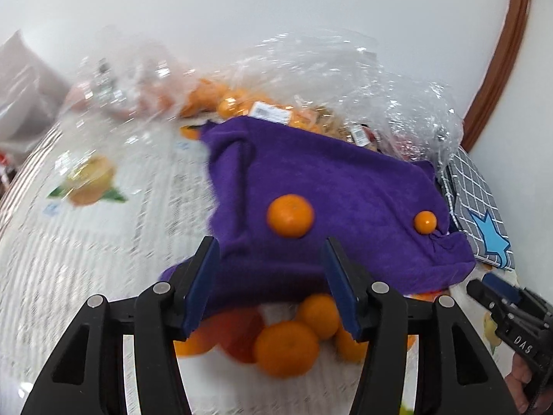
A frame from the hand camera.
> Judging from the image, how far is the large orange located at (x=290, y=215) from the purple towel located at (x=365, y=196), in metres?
roughly 0.150 m
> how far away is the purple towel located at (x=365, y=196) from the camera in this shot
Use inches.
roughly 11.9 in
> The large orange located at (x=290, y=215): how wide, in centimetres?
roughly 4.2 cm
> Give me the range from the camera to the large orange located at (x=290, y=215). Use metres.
roughly 0.201 m
